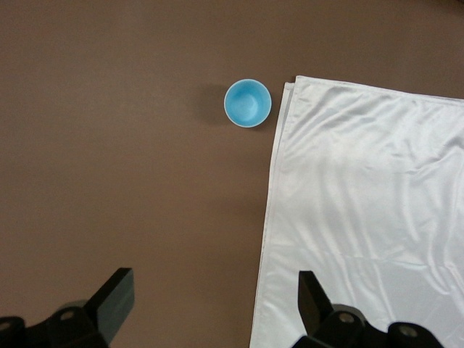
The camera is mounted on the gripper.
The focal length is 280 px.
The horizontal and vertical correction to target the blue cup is 3.5 cm right and 17.3 cm up.
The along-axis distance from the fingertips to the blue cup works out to 38.4 cm.
